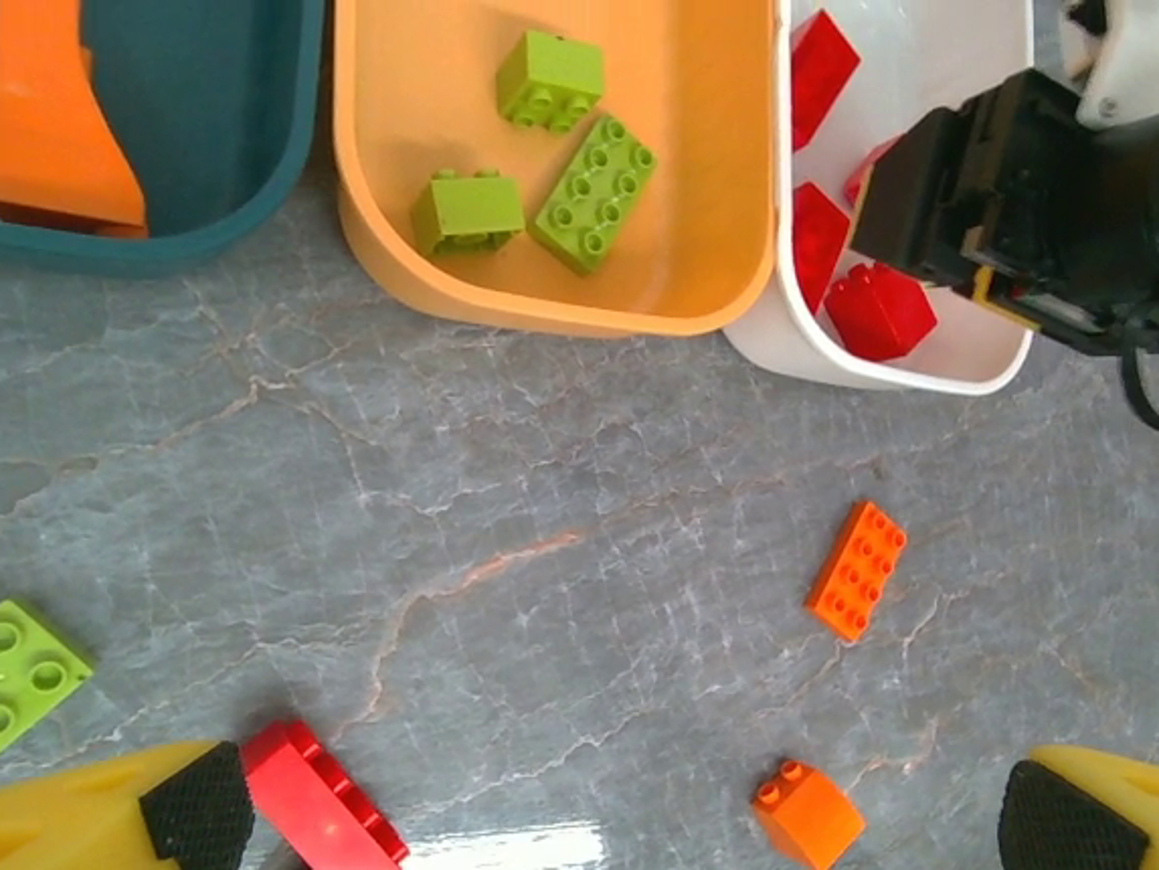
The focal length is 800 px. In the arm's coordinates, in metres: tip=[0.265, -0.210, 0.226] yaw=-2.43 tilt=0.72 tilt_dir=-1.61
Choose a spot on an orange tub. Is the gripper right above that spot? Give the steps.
Orange tub: pixel (690, 61)
Where the gripper would land: (317, 620)
Offset right in the picture ≈ 0.152 m
Offset up in the picture ≈ 0.237 m
Picture right, in the arm's axes = (cos(yaw), sin(yaw)) = (cos(-2.43), sin(-2.43)) = (-0.757, -0.653)
Picture up, in the arm's axes = (-sin(yaw), cos(yaw)) = (0.653, -0.757)
Move = offset right * picture right + offset up * picture up = 0.152 * (-0.757, -0.653) + 0.237 * (0.653, -0.757) = (0.040, -0.279) m
Goal = tip + move = (0.265, -0.210) + (0.040, -0.279) = (0.305, -0.489) m
Distance to move = sqrt(0.040^2 + (-0.279)^2) = 0.282 m
Lined up (within 0.02 m)? 0.282 >= 0.02, so no
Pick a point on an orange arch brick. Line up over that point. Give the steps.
Orange arch brick: pixel (55, 170)
Where the gripper would land: (317, 620)
Offset right in the picture ≈ -0.077 m
Offset up in the picture ≈ 0.133 m
Picture right, in the arm's axes = (cos(yaw), sin(yaw)) = (cos(-2.43), sin(-2.43)) = (-0.757, -0.653)
Picture up, in the arm's axes = (-sin(yaw), cos(yaw)) = (0.653, -0.757)
Move = offset right * picture right + offset up * picture up = -0.077 * (-0.757, -0.653) + 0.133 * (0.653, -0.757) = (0.145, -0.050) m
Goal = tip + move = (0.265, -0.210) + (0.145, -0.050) = (0.410, -0.260) m
Distance to move = sqrt(0.145^2 + (-0.050)^2) = 0.153 m
Lined up to begin with (within 0.02 m)? 0.153 >= 0.02, so no
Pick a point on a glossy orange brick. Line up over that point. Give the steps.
Glossy orange brick: pixel (848, 591)
Where the gripper would land: (317, 620)
Offset right in the picture ≈ 0.243 m
Offset up in the picture ≈ -0.001 m
Picture right, in the arm's axes = (cos(yaw), sin(yaw)) = (cos(-2.43), sin(-2.43)) = (-0.757, -0.653)
Picture up, in the arm's axes = (-sin(yaw), cos(yaw)) = (0.653, -0.757)
Move = offset right * picture right + offset up * picture up = 0.243 * (-0.757, -0.653) + (-0.001) * (0.653, -0.757) = (-0.185, -0.158) m
Goal = tip + move = (0.265, -0.210) + (-0.185, -0.158) = (0.080, -0.368) m
Distance to move = sqrt((-0.185)^2 + (-0.158)^2) = 0.243 m
Lined up to begin with (within 0.02 m)? 0.243 >= 0.02, so no
